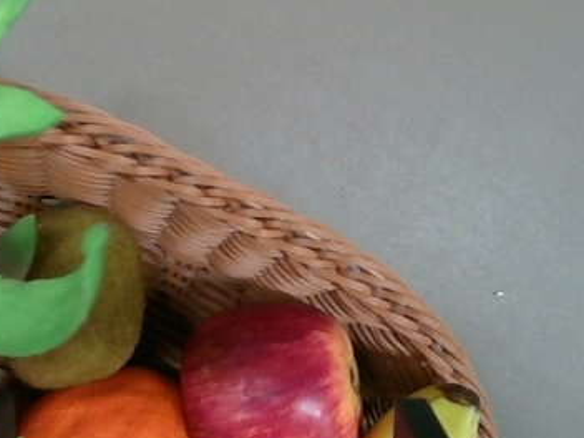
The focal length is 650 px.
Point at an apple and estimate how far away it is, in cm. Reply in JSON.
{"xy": [271, 400], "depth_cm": 21.3}
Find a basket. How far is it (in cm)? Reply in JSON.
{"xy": [224, 246], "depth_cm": 24.9}
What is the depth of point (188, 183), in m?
0.222
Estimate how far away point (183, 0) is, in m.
0.284
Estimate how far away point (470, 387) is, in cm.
24.6
